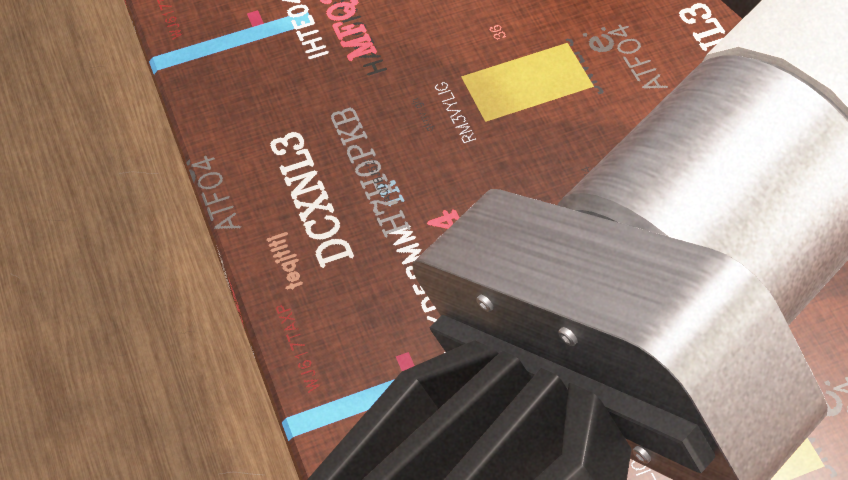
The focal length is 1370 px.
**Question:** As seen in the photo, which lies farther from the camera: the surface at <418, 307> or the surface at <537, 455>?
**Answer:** the surface at <418, 307>

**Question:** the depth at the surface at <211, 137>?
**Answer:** 57.9 cm

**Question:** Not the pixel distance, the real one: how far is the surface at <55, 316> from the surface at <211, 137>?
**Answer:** 91.0 cm

